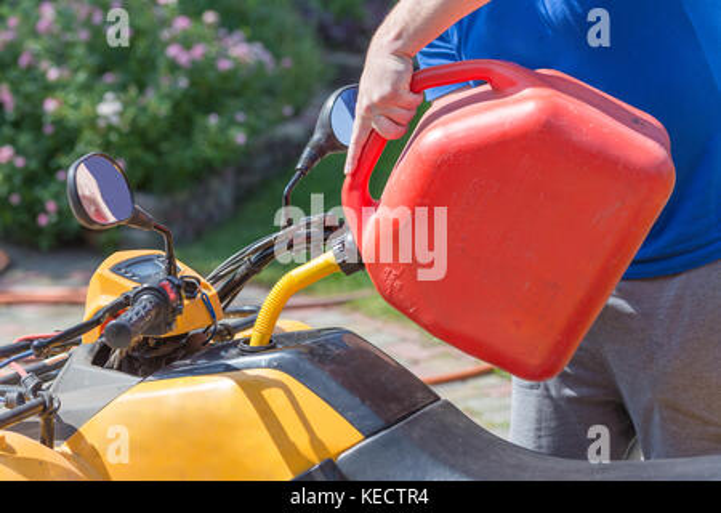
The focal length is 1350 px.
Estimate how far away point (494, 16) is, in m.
1.67
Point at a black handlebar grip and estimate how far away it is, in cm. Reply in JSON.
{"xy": [135, 321], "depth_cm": 154.7}
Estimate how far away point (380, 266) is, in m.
1.46
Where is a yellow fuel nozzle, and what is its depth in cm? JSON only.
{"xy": [287, 292], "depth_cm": 156.9}
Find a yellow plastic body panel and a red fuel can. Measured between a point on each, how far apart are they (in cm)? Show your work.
Yellow plastic body panel: pixel (210, 430), depth ≈ 150.1 cm
Red fuel can: pixel (510, 212), depth ≈ 139.9 cm
Offset across the image ≈ 39.9 cm
Depth offset = 150.1 − 139.9 = 10.2 cm
Distance = √(offset across the image² + depth offset²) = √(39.9² + 10.2²) = 41.2 cm
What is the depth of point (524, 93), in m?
1.40
